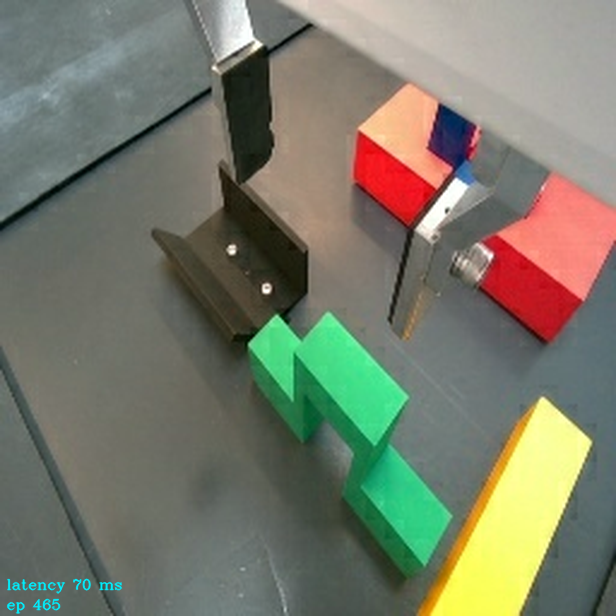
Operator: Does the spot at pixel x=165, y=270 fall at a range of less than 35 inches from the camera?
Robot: Yes
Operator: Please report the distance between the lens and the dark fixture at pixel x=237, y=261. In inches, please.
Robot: It's 15 inches away.
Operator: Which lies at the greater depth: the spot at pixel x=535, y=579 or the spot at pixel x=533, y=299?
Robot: That's the spot at pixel x=533, y=299.
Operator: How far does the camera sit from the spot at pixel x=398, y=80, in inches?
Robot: Depth: 20 inches.
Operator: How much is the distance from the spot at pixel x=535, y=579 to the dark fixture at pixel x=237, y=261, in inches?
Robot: My estimate is 12 inches.
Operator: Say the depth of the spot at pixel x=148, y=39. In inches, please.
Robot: Roughly 18 inches from the viewpoint.
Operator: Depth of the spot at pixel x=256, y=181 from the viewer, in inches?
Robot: Close to 17 inches.
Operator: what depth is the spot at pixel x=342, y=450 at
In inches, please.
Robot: Maybe 12 inches.
